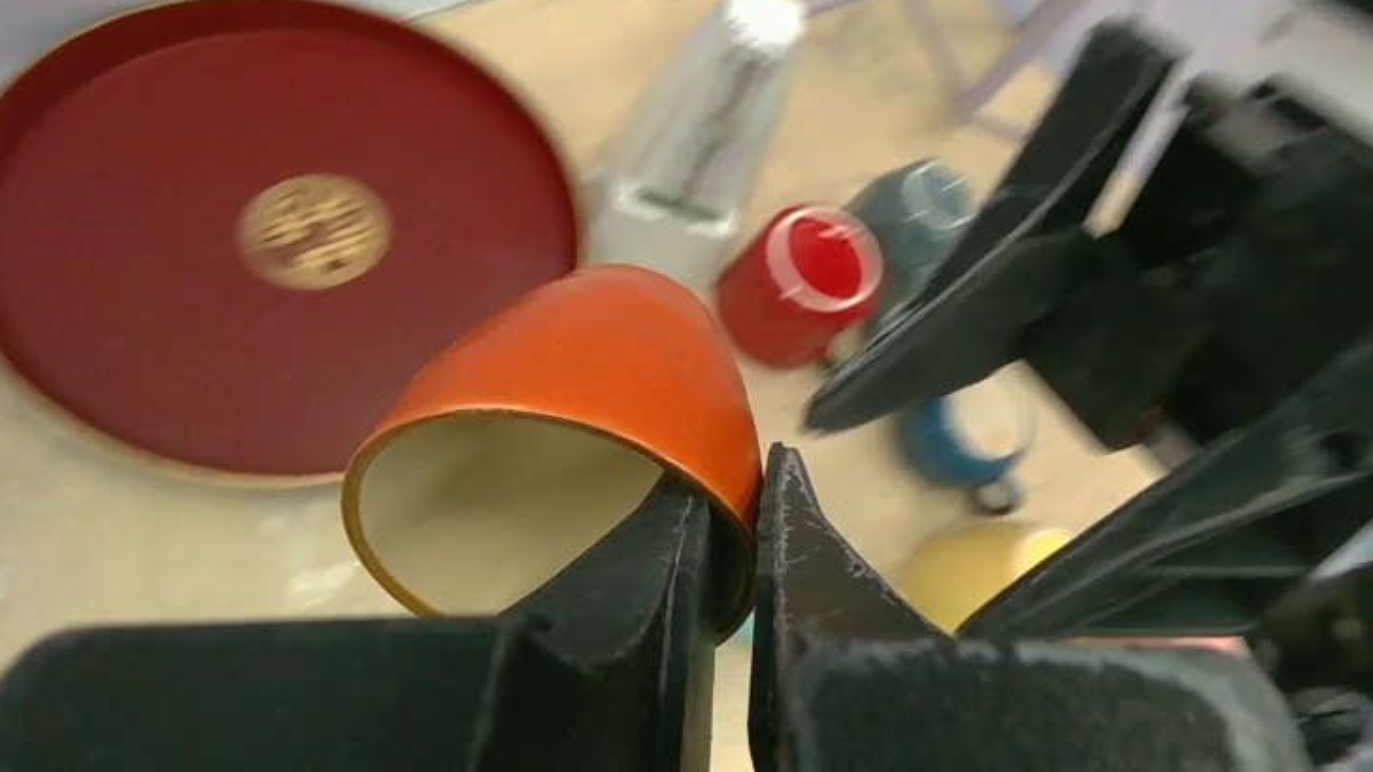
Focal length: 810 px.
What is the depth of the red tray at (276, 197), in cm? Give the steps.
True size: about 28.9 cm
Opposite edges: (44, 395), (440, 43)
Size in pixels = sqrt((440 - 44)^2 + (395 - 43)^2) = 530 px
Distance = focal length * true size / size in pixels = 810 * 28.9 / 530 = 44.2 cm
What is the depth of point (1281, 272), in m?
0.173
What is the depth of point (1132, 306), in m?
0.205
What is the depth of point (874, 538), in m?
0.535
